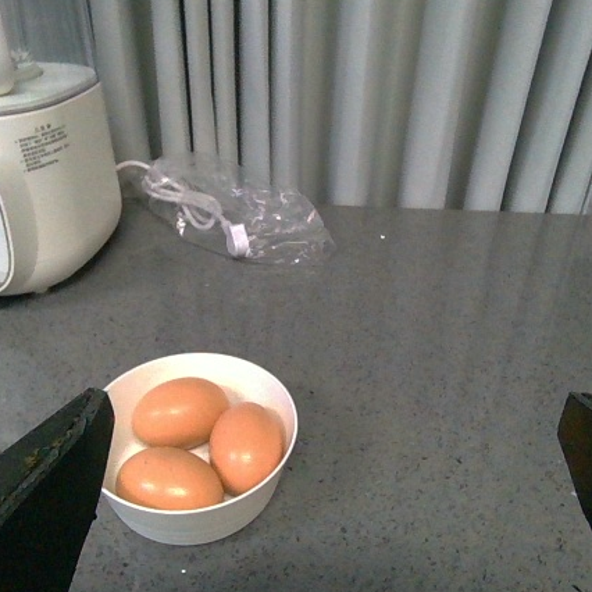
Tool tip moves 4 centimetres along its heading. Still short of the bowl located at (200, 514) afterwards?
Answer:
yes
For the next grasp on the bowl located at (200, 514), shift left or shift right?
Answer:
left
